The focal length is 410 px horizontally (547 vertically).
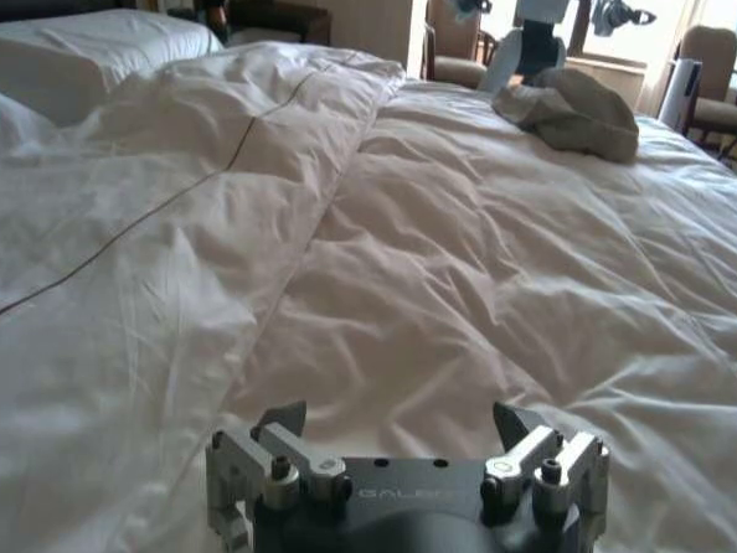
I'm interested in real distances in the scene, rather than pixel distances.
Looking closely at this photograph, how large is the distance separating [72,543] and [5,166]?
1.663ft

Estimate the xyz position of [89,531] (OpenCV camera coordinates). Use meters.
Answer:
(-0.192, 0.132, 0.283)

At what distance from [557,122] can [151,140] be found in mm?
1038

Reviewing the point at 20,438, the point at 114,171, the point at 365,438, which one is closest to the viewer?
the point at 20,438

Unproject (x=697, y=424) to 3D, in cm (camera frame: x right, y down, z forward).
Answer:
(34.2, 11.6, 40.7)

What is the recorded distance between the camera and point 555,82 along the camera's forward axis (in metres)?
1.351

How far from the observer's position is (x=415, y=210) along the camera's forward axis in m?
0.699

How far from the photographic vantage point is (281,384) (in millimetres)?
422

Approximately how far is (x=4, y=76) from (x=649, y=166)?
160.4 cm

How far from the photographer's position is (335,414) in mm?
404

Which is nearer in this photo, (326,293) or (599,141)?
(326,293)

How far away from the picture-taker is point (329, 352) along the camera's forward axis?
1.480ft

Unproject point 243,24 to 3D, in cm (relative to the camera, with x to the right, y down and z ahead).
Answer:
(-71.6, -108.6, 234.3)

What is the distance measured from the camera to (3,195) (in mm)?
510

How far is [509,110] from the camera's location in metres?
1.352

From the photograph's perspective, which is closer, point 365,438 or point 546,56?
point 365,438

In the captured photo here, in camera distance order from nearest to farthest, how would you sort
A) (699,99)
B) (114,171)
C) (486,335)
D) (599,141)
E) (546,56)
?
1. (486,335)
2. (114,171)
3. (599,141)
4. (546,56)
5. (699,99)

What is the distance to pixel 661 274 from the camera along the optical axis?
637mm

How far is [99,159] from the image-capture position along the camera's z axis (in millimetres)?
635

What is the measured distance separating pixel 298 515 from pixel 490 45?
3991 mm

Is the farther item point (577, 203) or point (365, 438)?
point (577, 203)

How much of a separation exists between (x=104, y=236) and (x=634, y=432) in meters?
0.578

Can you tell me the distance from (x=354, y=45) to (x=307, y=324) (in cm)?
309.4
